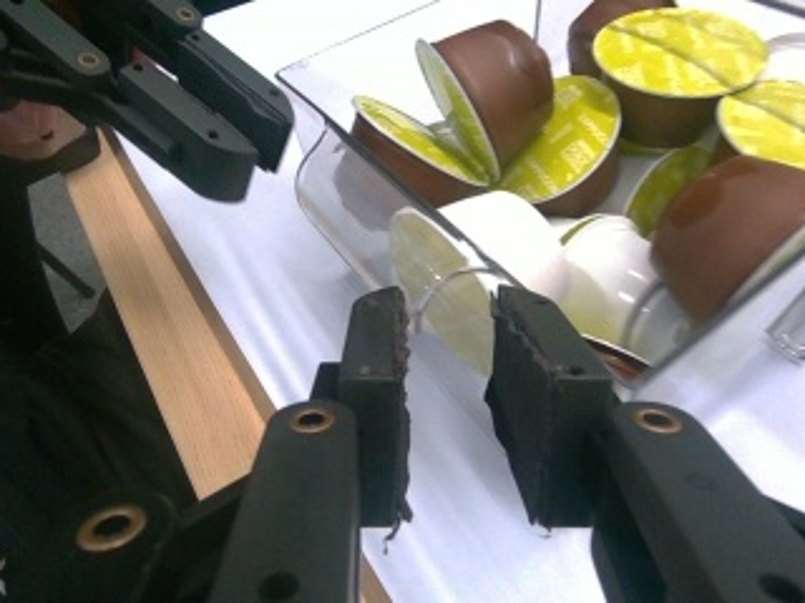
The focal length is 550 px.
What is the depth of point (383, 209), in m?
0.126
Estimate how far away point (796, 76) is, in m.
0.170
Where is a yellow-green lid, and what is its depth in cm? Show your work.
Location: (685, 54)
Edge pixels: (594, 52), (766, 52)
Size in the image = 766 - 594 = 172 px
Physical size: about 5.2 cm
Depth = focal length * physical size / size in the image = 550 * 5.2 / 172 = 16.6 cm
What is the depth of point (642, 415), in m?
0.069
